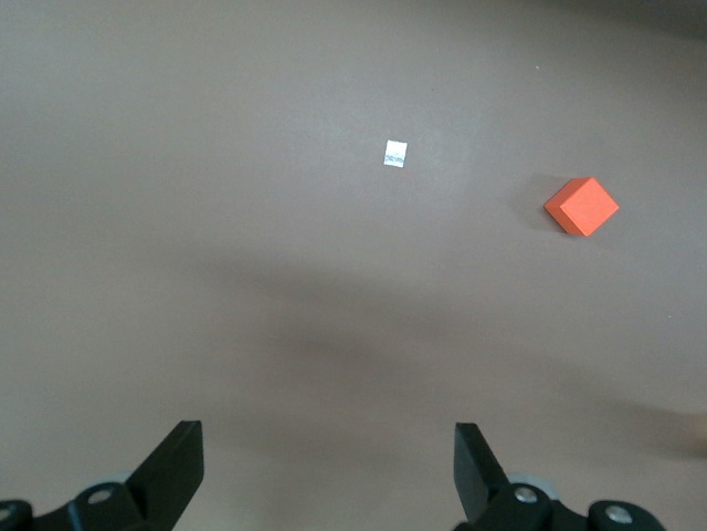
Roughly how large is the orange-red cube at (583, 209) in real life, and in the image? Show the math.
Real span ≈ 5.9 cm
Opposite edges: (564, 187), (599, 226)
Span in pixels = √((599 - 564)² + (226 - 187)²) = 52 px
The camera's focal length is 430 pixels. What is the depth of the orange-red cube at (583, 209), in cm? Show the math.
Distance = focal length × real span / span in pixels = 430 × 5.9 / 52 = 48.8 cm
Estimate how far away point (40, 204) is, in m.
0.548
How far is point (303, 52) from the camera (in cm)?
50.8
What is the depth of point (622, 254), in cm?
53.7
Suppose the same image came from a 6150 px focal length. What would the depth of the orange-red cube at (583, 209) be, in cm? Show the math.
Distance = focal length × real span / span in pixels = 6150 × 5.9 / 52 = 697.8 cm
